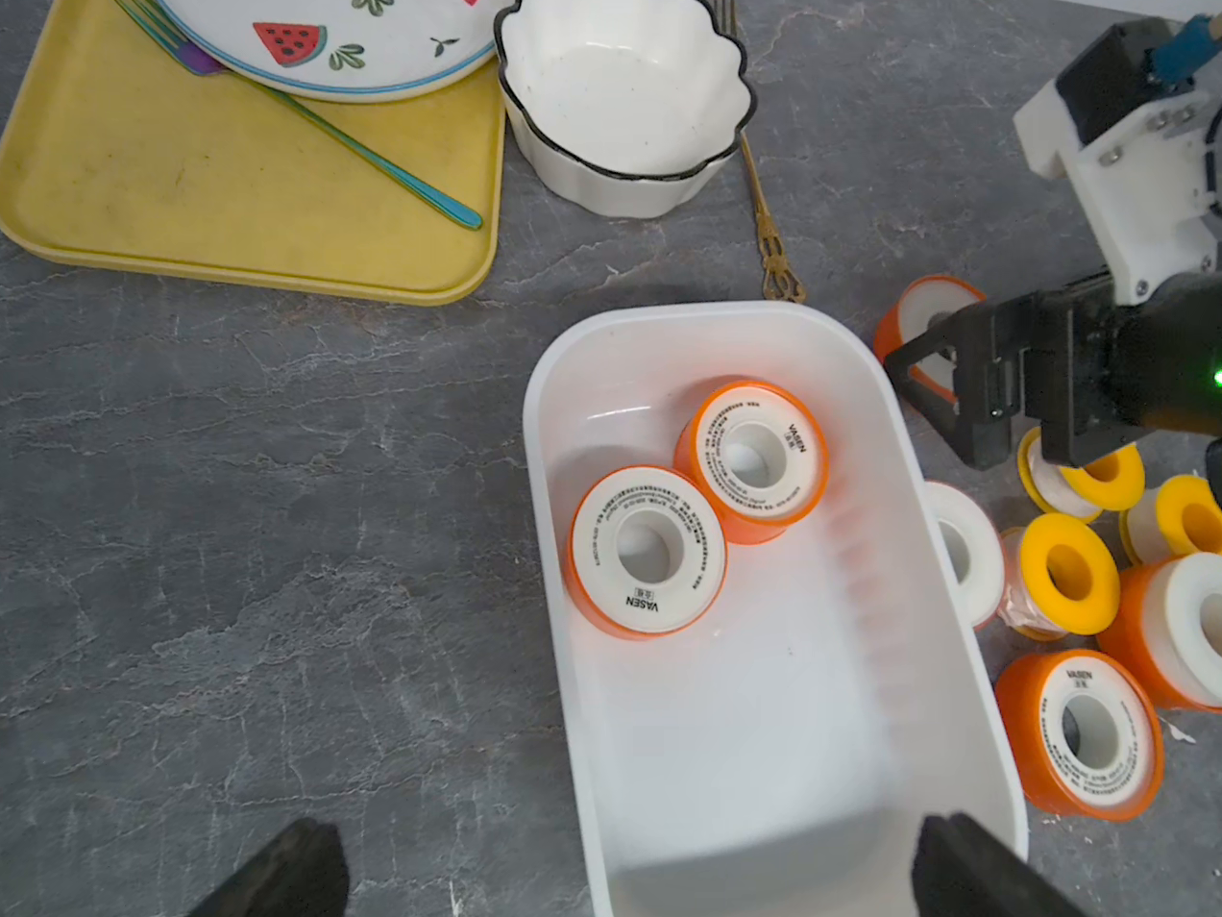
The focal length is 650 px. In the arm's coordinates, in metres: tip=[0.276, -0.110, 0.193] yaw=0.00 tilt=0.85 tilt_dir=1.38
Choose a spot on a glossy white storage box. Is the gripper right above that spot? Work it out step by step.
Glossy white storage box: at (730, 744)
Where the gripper would land: (529, 774)
Error right in the image ~ 0.088 m
Error up in the image ~ 0.011 m
Image right, in the arm's axes = (cos(yaw), sin(yaw)) = (cos(0.00), sin(0.00)) = (1.000, 0.000)
Image up, in the arm's axes = (-sin(yaw), cos(yaw)) = (0.000, 1.000)
Move = error right * image right + error up * image up = 0.088 * (1.000, 0.000) + 0.011 * (0.000, 1.000) = (0.088, 0.011) m
New position = tip + move = (0.276, -0.110) + (0.088, 0.011) = (0.364, -0.099) m
Length of the move = sqrt(0.088**2 + 0.011**2) = 0.089 m
Lined up (within 0.02 m)? 0.089 >= 0.02, so no
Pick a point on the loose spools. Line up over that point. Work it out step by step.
Loose spools: at (1078, 734)
Where the gripper would land: (529, 774)
Error right in the image ~ 0.271 m
Error up in the image ~ 0.015 m
Image right, in the arm's axes = (cos(yaw), sin(yaw)) = (cos(0.00), sin(0.00)) = (1.000, 0.000)
Image up, in the arm's axes = (-sin(yaw), cos(yaw)) = (0.000, 1.000)
Move = error right * image right + error up * image up = 0.271 * (1.000, 0.000) + 0.015 * (0.000, 1.000) = (0.271, 0.015) m
New position = tip + move = (0.276, -0.110) + (0.271, 0.015) = (0.547, -0.095) m
Length of the move = sqrt(0.271**2 + 0.015**2) = 0.271 m
Lined up to begin with (within 0.02 m)? 0.271 >= 0.02, so no
